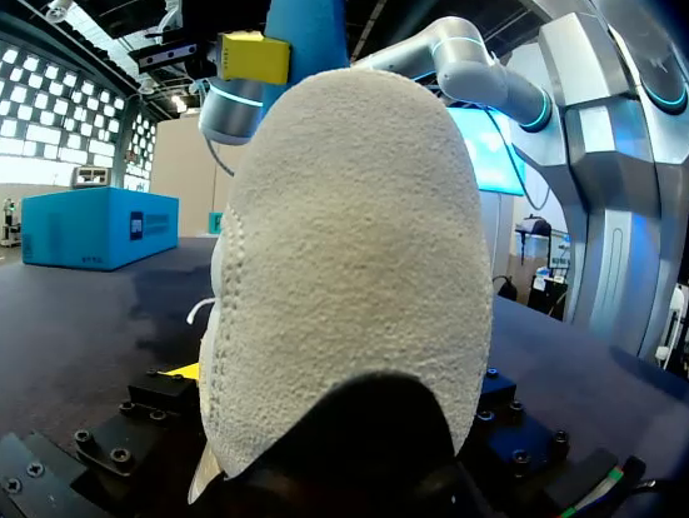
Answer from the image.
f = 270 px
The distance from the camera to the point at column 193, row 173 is 216.9 cm.
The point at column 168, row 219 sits 56.0 cm from the camera.
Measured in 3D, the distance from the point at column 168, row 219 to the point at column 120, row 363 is 56.4 cm.
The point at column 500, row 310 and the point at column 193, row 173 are 265.9 cm apart.
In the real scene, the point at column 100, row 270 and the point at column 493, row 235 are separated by 292.7 cm, point to point.
